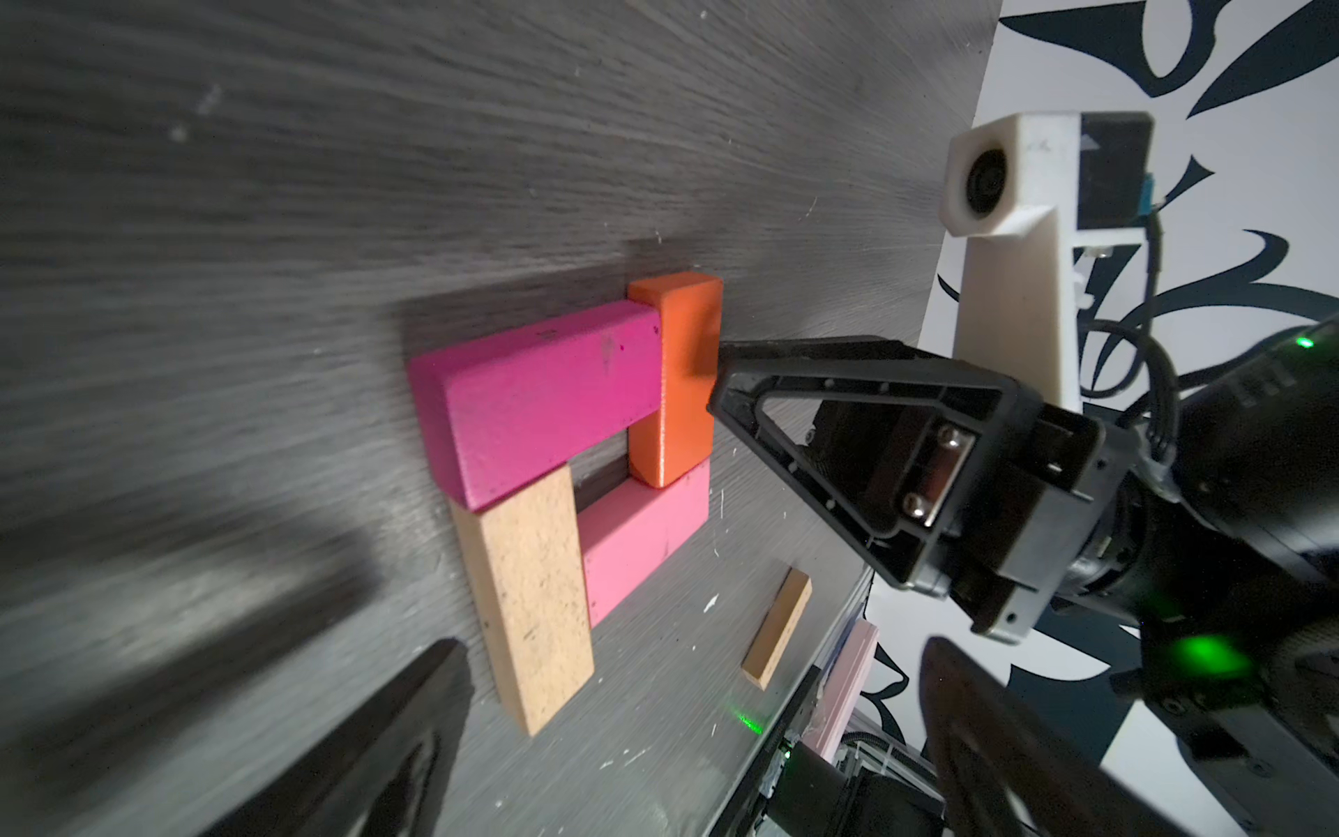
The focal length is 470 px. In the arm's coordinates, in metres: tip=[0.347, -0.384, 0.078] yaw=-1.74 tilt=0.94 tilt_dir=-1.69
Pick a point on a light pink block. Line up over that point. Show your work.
Light pink block: pixel (637, 552)
Spot straight below the gripper: (542, 569)
Gap right in the picture ≈ 0.035 m
Gap up in the picture ≈ -0.018 m (measured in the arm's xy plane; from this camera angle, the point appears above the landing spot)
Picture right, in the arm's axes = (cos(yaw), sin(yaw)) = (cos(-1.74), sin(-1.74)) = (-0.168, -0.986)
Picture up, in the arm's axes = (-sin(yaw), cos(yaw)) = (0.986, -0.168)
Move = gap right * picture right + gap up * picture up = 0.035 * (-0.168, -0.986) + (-0.018) * (0.986, -0.168) = (-0.024, -0.031) m
Goal = tip + move = (0.347, -0.384) + (-0.024, -0.031) = (0.323, -0.415) m
Distance to move = sqrt((-0.024)^2 + (-0.031)^2) = 0.039 m
Already lined up (within 0.02 m)? 0.039 >= 0.02, so no
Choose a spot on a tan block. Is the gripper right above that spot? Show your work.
Tan block: pixel (533, 596)
Spot straight below the gripper: (542, 569)
Gap right in the picture ≈ -0.004 m
Gap up in the picture ≈ -0.006 m
Picture right, in the arm's axes = (cos(yaw), sin(yaw)) = (cos(-1.74), sin(-1.74)) = (-0.168, -0.986)
Picture up, in the arm's axes = (-sin(yaw), cos(yaw)) = (0.986, -0.168)
Move = gap right * picture right + gap up * picture up = -0.004 * (-0.168, -0.986) + (-0.006) * (0.986, -0.168) = (-0.005, 0.005) m
Goal = tip + move = (0.347, -0.384) + (-0.005, 0.005) = (0.342, -0.379) m
Distance to move = sqrt((-0.005)^2 + 0.005^2) = 0.007 m
Lined up (within 0.02 m)? 0.007 < 0.02, so yes
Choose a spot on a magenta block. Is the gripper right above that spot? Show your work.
Magenta block: pixel (543, 400)
Spot straight below the gripper: (542, 569)
Gap right in the picture ≈ 0.005 m
Gap up in the picture ≈ 0.043 m
Picture right, in the arm's axes = (cos(yaw), sin(yaw)) = (cos(-1.74), sin(-1.74)) = (-0.168, -0.986)
Picture up, in the arm's axes = (-sin(yaw), cos(yaw)) = (0.986, -0.168)
Move = gap right * picture right + gap up * picture up = 0.005 * (-0.168, -0.986) + 0.043 * (0.986, -0.168) = (0.042, -0.012) m
Goal = tip + move = (0.347, -0.384) + (0.042, -0.012) = (0.389, -0.396) m
Distance to move = sqrt(0.042^2 + (-0.012)^2) = 0.044 m
Lined up (within 0.02 m)? 0.044 >= 0.02, so no
